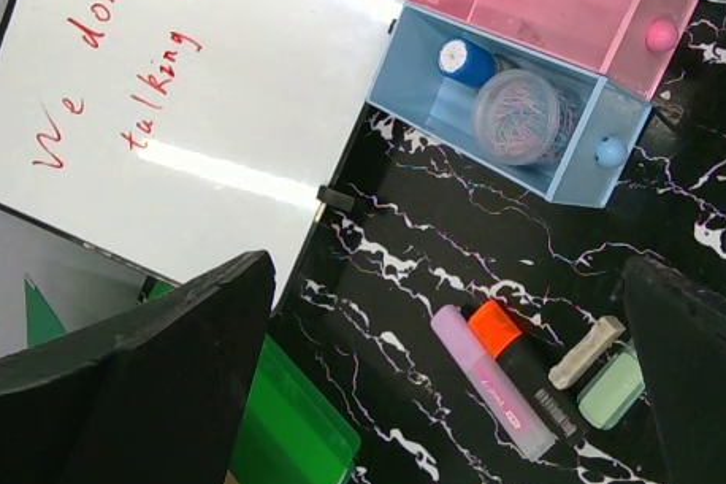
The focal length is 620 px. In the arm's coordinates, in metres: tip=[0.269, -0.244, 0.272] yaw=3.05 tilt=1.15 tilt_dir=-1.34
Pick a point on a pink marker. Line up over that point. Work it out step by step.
Pink marker: pixel (533, 438)
Going straight down, the gripper lands at: (702, 287)
Offset right in the image ≈ -0.106 m
Offset up in the image ≈ -0.096 m
Image right, in the arm's axes = (cos(yaw), sin(yaw)) = (cos(3.05), sin(3.05)) = (-0.996, 0.091)
Image up, in the arm's axes = (-sin(yaw), cos(yaw)) = (-0.091, -0.996)
Move = offset right × image right + offset up × image up = -0.106 × (-0.996, 0.091) + (-0.096) × (-0.091, -0.996) = (0.114, 0.086) m
New position = tip + move = (0.269, -0.244) + (0.114, 0.086) = (0.383, -0.158) m
Distance to move = √(0.114² + 0.086²) = 0.143 m
Already lined up (within 0.02 m)? 0.143 ≥ 0.02, so no
